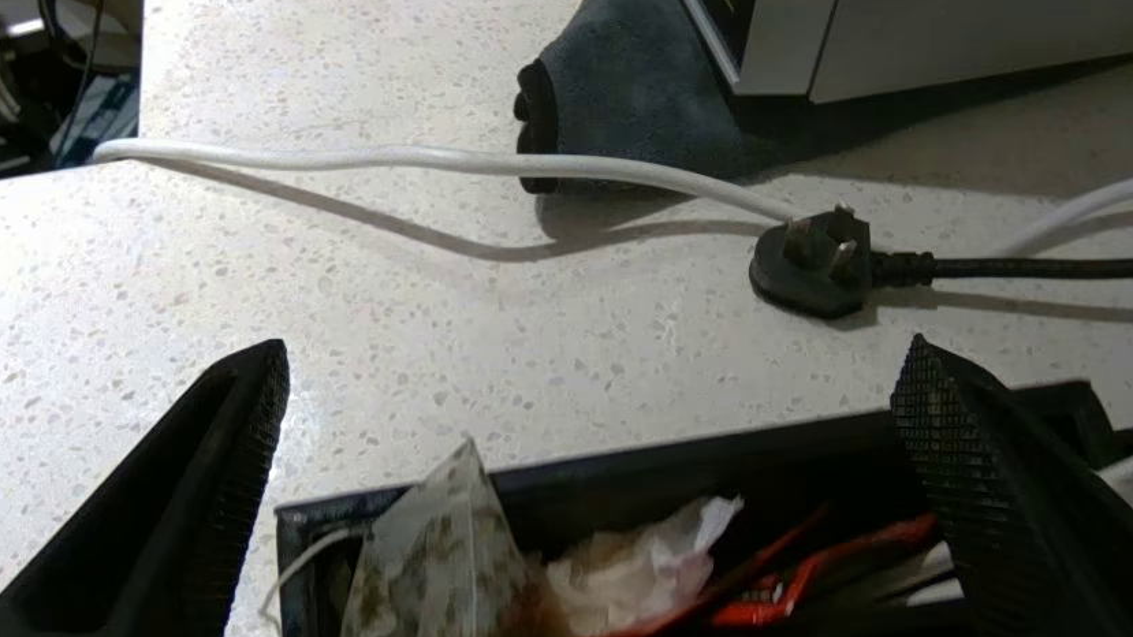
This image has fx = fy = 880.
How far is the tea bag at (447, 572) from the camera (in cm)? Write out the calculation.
Real size: about 3.5 cm
Edge pixels: (342, 626), (513, 540)
Apparent size = sqrt((513 - 342)^2 + (626 - 540)^2) = 191 px
Distance from the camera = focal length * real size / apparent size = 880 * 3.5 / 191 = 16.1 cm
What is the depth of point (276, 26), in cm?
39.9
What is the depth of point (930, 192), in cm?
33.8
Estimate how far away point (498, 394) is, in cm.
28.6
